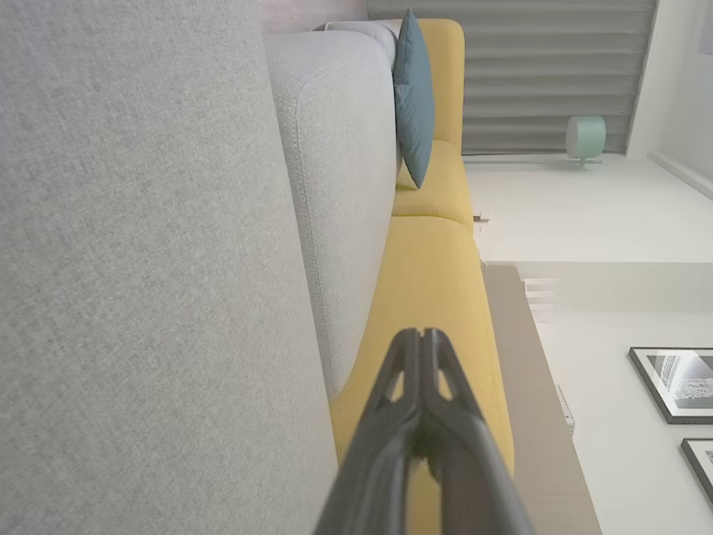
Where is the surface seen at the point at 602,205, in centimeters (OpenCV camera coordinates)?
(149.0, -38.5, 258.5)

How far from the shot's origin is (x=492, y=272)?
77.43 inches

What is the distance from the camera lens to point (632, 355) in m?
1.730

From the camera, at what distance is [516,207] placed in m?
2.631

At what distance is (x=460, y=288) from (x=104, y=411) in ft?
3.770

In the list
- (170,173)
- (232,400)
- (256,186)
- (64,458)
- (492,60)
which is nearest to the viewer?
(64,458)

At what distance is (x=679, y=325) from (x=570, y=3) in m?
2.526

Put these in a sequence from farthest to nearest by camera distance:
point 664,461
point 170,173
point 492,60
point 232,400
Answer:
point 492,60, point 664,461, point 232,400, point 170,173

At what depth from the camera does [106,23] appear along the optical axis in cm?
19.3

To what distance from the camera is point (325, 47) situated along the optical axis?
908 mm

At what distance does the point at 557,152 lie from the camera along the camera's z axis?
3.645 metres

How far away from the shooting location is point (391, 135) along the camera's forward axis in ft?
4.668

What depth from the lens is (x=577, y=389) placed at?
5.281 feet

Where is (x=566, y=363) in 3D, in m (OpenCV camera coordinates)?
(0.871, 0.398, 1.747)

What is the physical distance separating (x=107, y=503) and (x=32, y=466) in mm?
42

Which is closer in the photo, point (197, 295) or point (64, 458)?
point (64, 458)

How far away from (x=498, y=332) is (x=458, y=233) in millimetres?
387

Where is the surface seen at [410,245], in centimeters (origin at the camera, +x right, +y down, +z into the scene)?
(18.3, -7.2, 150.9)

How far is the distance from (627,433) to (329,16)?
222.8 cm

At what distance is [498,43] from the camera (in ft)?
11.087

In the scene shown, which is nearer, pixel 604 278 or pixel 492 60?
pixel 604 278

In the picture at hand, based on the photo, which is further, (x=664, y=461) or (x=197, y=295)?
(x=664, y=461)

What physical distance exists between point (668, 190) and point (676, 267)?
117.6 cm
